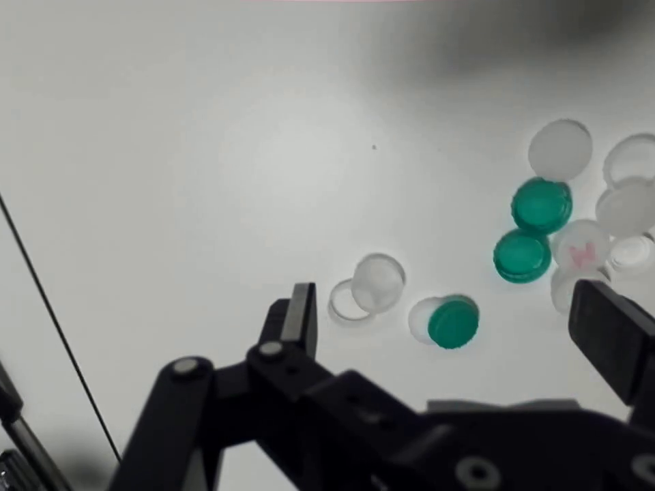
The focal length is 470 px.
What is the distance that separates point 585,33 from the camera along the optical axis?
0.281 meters

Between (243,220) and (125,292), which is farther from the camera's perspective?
(125,292)

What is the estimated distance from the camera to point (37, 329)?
431 millimetres

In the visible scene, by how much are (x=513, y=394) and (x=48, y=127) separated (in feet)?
1.406

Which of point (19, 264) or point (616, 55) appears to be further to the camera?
point (19, 264)

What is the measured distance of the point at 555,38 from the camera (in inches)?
11.20

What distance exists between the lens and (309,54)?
308 millimetres

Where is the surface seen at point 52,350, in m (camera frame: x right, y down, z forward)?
(-0.249, 0.095, 0.440)

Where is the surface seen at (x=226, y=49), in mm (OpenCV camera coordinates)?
(-67, -130, 314)

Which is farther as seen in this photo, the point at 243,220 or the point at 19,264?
the point at 19,264

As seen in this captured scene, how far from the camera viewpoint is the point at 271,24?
30.3cm

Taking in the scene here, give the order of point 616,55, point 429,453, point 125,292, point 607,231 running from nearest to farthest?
point 429,453 < point 616,55 < point 607,231 < point 125,292

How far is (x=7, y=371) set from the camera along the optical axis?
45.6 cm

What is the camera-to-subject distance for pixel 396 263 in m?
0.362

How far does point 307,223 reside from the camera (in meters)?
0.358

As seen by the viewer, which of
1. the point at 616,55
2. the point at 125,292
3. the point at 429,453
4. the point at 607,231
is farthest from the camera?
the point at 125,292

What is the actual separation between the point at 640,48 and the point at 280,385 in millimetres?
312

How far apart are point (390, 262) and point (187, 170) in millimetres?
168

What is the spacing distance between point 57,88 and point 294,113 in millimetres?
168

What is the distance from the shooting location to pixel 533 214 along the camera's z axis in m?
0.328

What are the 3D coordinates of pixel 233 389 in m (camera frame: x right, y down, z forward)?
(-0.022, 0.034, 0.112)

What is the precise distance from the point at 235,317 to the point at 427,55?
0.254 meters

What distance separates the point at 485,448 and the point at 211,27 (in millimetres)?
309
